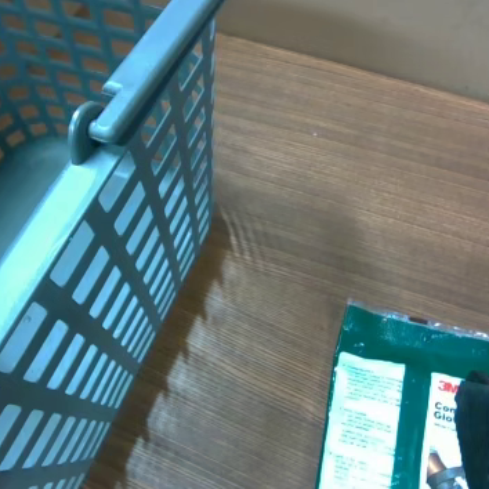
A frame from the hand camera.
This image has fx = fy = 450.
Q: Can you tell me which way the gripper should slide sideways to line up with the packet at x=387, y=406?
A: Right
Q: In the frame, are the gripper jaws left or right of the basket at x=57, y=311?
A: Right
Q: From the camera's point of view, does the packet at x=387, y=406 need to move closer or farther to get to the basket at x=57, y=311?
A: Closer
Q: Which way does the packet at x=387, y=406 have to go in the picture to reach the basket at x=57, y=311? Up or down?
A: Up
